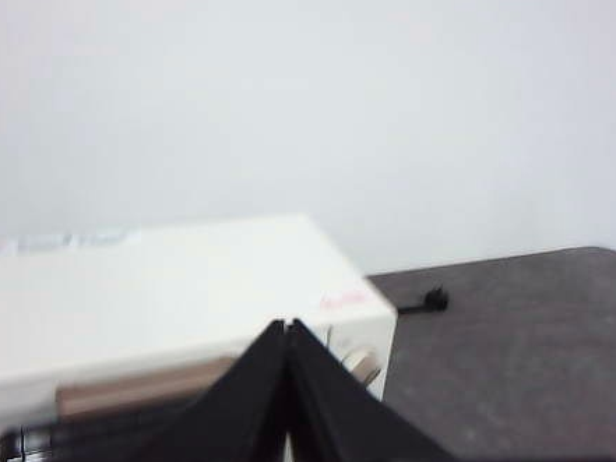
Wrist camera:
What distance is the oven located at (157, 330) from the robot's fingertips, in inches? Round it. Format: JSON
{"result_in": 15}

